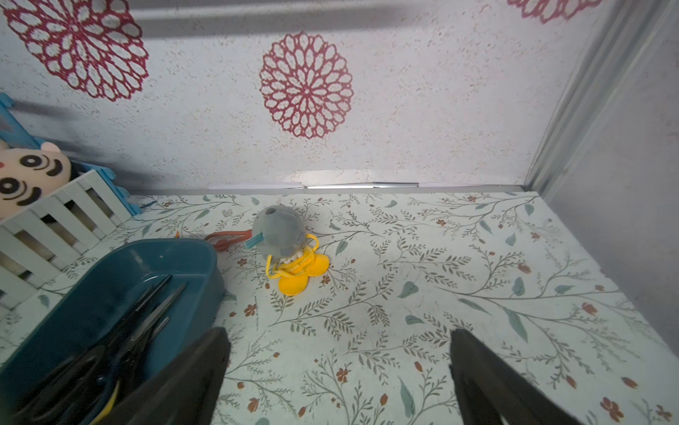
Which sits closer to the camera, pixel [63, 334] or pixel [183, 82], in this frame?
pixel [63, 334]
Give me the range from the camera to pixel [333, 89].
43.4 cm
What's the depth to pixel [216, 110]?
46.1 cm
How far away does pixel [395, 169] sit from the point where this was shot?
52.6 cm
I want to know how far pixel [424, 145] is from the camera.
48.6 cm
From this vantage point, how far off is pixel [504, 198]?
44.7 cm
Pixel [424, 145] and pixel [63, 334]: distance?
59.8 cm
